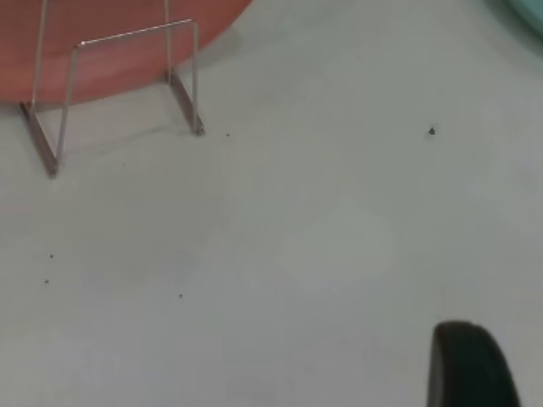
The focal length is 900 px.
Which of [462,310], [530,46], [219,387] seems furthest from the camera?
[530,46]

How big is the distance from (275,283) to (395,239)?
7.4 cm

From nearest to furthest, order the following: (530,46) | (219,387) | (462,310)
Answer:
(219,387), (462,310), (530,46)

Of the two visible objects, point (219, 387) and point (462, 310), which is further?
point (462, 310)

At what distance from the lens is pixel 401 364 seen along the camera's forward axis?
0.468 meters

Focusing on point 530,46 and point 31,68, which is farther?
point 530,46

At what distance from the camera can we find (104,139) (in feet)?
1.641

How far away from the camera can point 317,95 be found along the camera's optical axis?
539 mm

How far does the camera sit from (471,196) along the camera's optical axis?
522 millimetres

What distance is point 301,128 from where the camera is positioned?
20.70 inches

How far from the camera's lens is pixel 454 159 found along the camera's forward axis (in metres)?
0.532

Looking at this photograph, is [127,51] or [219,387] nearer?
[219,387]

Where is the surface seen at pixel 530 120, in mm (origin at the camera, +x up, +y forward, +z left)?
(51, 555, -159)

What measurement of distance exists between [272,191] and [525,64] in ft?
0.640

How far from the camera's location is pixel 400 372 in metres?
0.465

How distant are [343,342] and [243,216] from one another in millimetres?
87

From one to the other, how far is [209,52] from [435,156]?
0.148 metres

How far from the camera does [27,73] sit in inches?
18.93

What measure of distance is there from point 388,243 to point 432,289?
0.034 m

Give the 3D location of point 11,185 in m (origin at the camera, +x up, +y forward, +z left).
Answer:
(0.009, 0.478, 0.136)

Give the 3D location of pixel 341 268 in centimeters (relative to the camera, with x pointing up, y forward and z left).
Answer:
(-3.5, 48.8, -3.7)

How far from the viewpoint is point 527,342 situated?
484mm

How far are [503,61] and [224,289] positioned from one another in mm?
241
